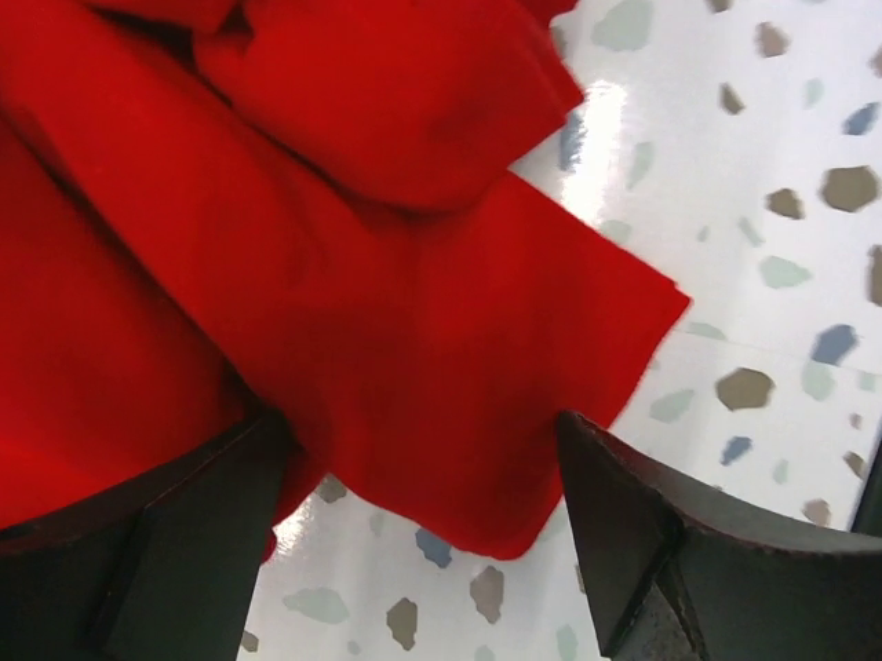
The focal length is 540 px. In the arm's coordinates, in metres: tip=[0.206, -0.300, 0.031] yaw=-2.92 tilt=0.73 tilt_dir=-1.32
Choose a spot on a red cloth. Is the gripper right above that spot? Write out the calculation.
Red cloth: pixel (390, 288)
Spot straight below the gripper: (420, 423)
Gap right in the image ≈ -0.007 m
Gap up in the image ≈ 0.037 m
Image right, in the arm's axes = (cos(yaw), sin(yaw)) = (cos(-2.92), sin(-2.92)) = (-0.976, -0.220)
Image up, in the arm's axes = (-sin(yaw), cos(yaw)) = (0.220, -0.976)
Move = gap right × image right + gap up × image up = -0.007 × (-0.976, -0.220) + 0.037 × (0.220, -0.976) = (0.015, -0.035) m
Target = tip + move = (0.206, -0.300) + (0.015, -0.035) = (0.221, -0.335) m
Length of the move = √(0.015² + (-0.035)²) = 0.038 m
Lined up (within 0.02 m)? 0.038 ≥ 0.02, so no
